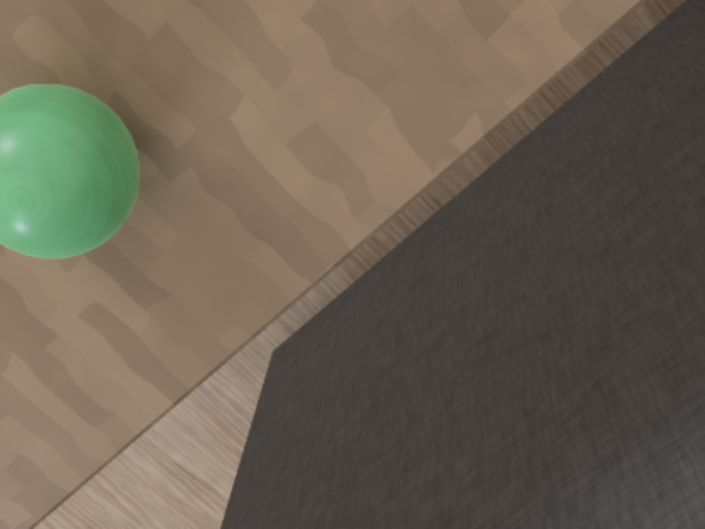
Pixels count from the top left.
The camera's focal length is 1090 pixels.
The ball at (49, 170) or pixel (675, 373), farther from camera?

Pixel (675, 373)

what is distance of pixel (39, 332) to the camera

Around 418 mm

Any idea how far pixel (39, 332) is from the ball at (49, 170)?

Around 103 mm

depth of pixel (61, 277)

Around 408 mm

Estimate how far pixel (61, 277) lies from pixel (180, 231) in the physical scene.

Around 50 mm

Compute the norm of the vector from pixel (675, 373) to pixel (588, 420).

Around 62 mm

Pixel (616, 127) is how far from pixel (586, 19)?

Around 652 mm

